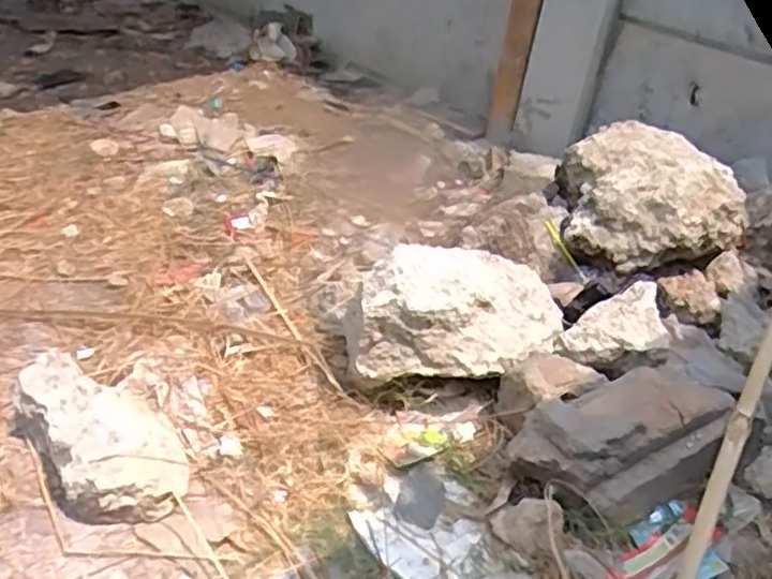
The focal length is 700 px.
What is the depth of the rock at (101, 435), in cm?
101.9
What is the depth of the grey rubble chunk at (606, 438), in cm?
100.3
